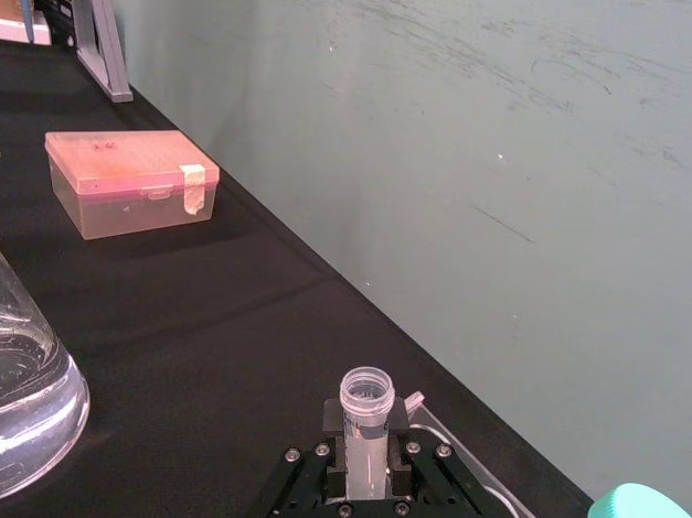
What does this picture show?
A black gripper holds an open, clear plastic tube over a dark surface, with a pink-lidded box and a clear glass vessel nearby.
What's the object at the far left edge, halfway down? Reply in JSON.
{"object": "clear glass vessel holding clear liquid"}
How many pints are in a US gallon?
There are 8 US pints in a US gallon.
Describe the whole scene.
A dark-covered work surface runs alongside a scuffed, pale grey-green wall. A translucent box with a pink lid sits toward the back, and part of a clear glass vessel with liquid is on the left. In front, a black gripper holds an uncapped clear tube, and a rounded mint-green object peeks in at the bottom right corner.
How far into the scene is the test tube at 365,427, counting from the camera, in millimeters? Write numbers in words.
one hundred forty-three millimetres
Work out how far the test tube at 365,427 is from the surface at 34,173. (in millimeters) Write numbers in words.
four hundred six millimetres
